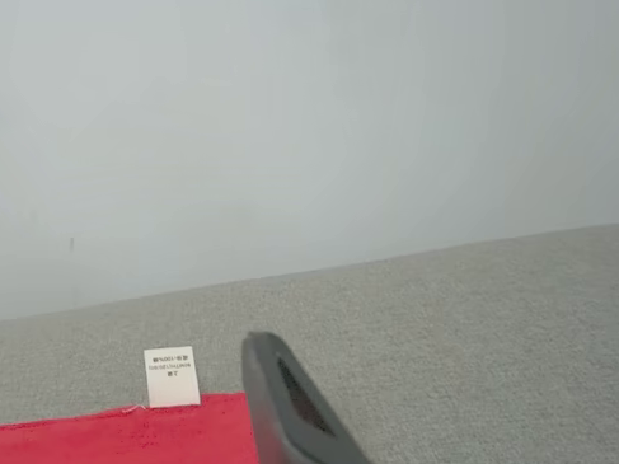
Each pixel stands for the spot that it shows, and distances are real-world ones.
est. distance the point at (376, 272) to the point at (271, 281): 7.3 centimeters
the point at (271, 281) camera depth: 46.8 centimeters
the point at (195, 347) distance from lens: 37.4 centimeters
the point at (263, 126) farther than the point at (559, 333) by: 23.6 centimeters
